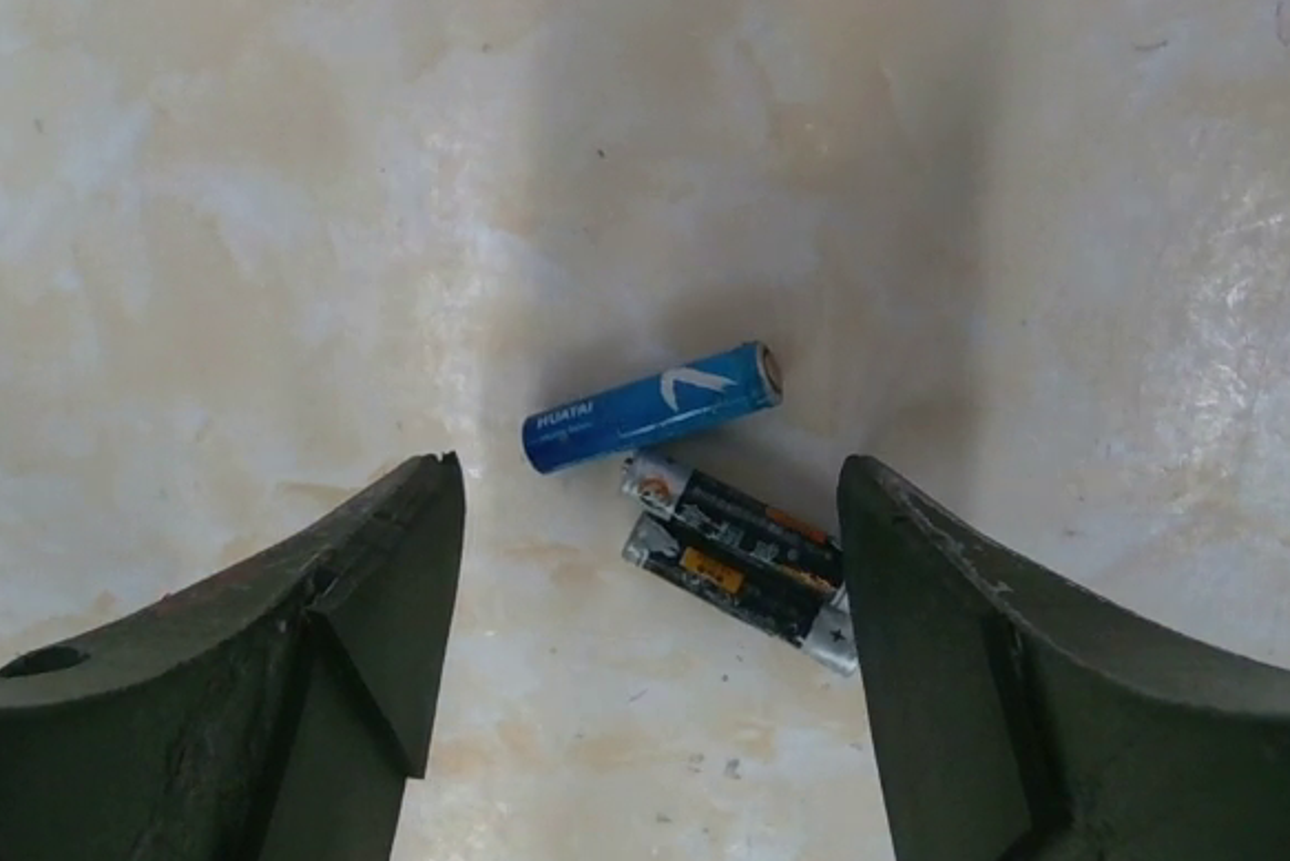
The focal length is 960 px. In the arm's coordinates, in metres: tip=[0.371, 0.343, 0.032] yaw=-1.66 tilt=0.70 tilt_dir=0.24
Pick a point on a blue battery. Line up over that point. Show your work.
Blue battery: at (704, 392)
Spot straight below the gripper: (652, 464)
Error right in the picture ≈ 0.010 m
Error up in the picture ≈ 0.014 m
Picture right, in the arm's axes = (cos(yaw), sin(yaw)) = (cos(-1.66), sin(-1.66)) = (-0.089, -0.996)
Picture up, in the arm's axes = (-sin(yaw), cos(yaw)) = (0.996, -0.089)
Move = error right × picture right + error up × picture up = 0.010 × (-0.089, -0.996) + 0.014 × (0.996, -0.089) = (0.013, -0.011) m
Goal = tip + move = (0.371, 0.343) + (0.013, -0.011) = (0.384, 0.332) m
Distance to move = √(0.013² + (-0.011)²) = 0.017 m
Lined up to begin with (within 0.02 m)? 0.017 < 0.02, so yes
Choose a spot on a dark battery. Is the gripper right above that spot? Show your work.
Dark battery: at (748, 530)
Spot straight below the gripper: (652, 464)
Error right in the picture ≈ 0.016 m
Error up in the picture ≈ -0.009 m
Picture right, in the arm's axes = (cos(yaw), sin(yaw)) = (cos(-1.66), sin(-1.66)) = (-0.089, -0.996)
Picture up, in the arm's axes = (-sin(yaw), cos(yaw)) = (0.996, -0.089)
Move = error right × picture right + error up × picture up = 0.016 × (-0.089, -0.996) + (-0.009) × (0.996, -0.089) = (-0.010, -0.015) m
Goal = tip + move = (0.371, 0.343) + (-0.010, -0.015) = (0.361, 0.328) m
Distance to move = √((-0.010)² + (-0.015)²) = 0.018 m
Lined up (within 0.02 m)? 0.018 < 0.02, so yes
